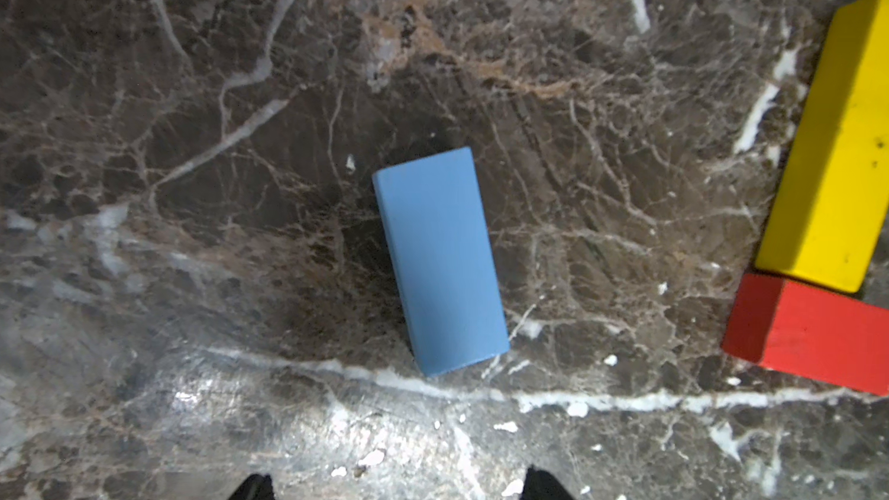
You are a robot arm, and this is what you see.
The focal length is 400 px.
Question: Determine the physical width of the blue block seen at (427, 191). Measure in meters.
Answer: 0.030 meters

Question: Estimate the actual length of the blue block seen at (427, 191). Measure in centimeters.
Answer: 6.0 centimeters

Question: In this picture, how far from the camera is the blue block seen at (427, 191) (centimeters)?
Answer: 11.5 centimeters

